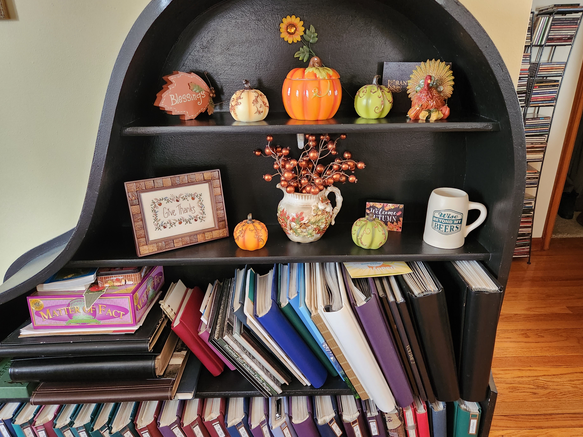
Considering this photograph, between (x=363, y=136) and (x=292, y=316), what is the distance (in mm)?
560

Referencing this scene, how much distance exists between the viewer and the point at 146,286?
116cm

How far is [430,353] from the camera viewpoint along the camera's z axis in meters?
1.08

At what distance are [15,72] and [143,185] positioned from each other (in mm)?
474

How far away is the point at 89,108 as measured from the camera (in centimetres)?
115

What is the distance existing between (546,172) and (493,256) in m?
2.41

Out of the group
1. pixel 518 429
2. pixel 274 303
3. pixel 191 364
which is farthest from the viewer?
pixel 518 429

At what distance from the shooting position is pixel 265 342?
1112 mm

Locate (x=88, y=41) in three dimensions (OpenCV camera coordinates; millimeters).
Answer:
(-542, -474, 1091)

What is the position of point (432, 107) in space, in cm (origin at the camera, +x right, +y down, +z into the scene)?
(36, -28, 101)

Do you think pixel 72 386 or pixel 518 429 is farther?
pixel 518 429

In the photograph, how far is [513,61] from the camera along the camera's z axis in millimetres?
1077

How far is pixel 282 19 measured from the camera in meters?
1.09

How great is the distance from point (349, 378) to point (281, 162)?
0.64 m

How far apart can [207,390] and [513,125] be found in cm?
108

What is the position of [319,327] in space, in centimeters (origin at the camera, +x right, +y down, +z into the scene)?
(7, 29, 105)

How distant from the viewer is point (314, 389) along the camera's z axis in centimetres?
119

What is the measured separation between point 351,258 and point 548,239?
2.83 m

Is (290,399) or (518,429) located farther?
(518,429)

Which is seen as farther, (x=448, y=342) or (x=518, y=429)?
(x=518, y=429)

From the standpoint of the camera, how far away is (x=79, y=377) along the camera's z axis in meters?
1.10

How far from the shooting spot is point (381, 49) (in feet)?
3.67

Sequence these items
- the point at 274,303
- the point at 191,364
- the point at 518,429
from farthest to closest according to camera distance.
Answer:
1. the point at 518,429
2. the point at 191,364
3. the point at 274,303
